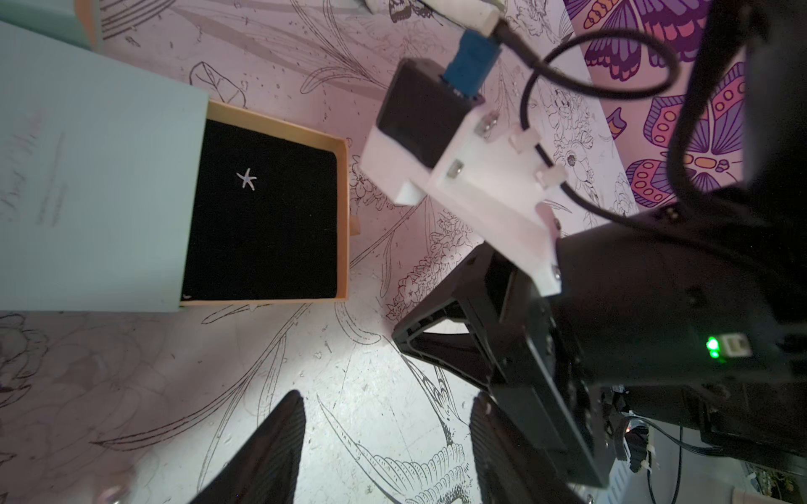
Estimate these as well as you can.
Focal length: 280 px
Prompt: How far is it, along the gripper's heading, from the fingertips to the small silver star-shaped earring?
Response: About 8.2 cm.

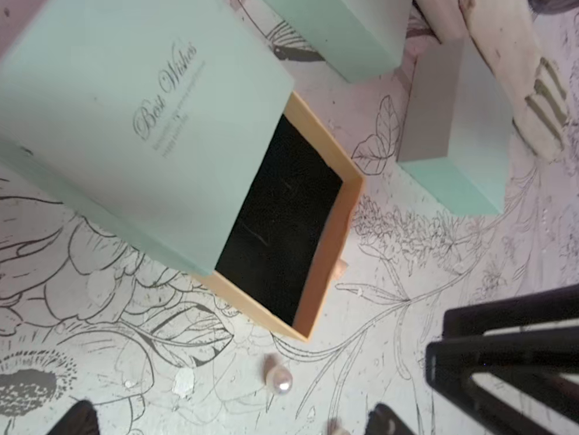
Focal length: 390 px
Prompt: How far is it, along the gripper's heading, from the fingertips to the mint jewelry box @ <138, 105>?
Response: About 7.1 cm.

